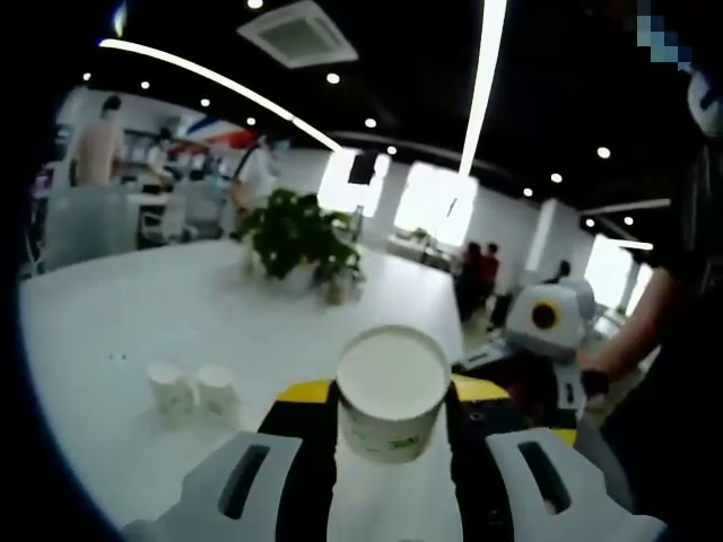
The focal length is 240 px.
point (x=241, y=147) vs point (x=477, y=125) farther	point (x=241, y=147)
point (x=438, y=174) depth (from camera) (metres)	4.77
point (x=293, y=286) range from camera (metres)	0.70
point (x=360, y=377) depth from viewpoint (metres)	0.10
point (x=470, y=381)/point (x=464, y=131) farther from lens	point (x=464, y=131)
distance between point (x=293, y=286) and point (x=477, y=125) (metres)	2.84
